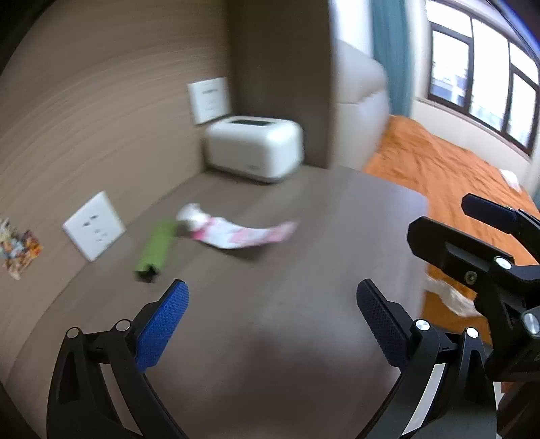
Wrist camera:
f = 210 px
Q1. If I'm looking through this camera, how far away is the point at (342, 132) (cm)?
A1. Its depth is about 53.8cm.

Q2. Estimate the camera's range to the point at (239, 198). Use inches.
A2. Roughly 13.2in from the viewpoint.

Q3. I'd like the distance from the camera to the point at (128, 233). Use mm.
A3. Approximately 290mm.

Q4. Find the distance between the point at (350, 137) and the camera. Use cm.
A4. It's 56.4cm away.

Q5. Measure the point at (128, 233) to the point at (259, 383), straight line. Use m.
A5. ~0.301m

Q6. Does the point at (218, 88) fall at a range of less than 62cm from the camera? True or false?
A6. True.

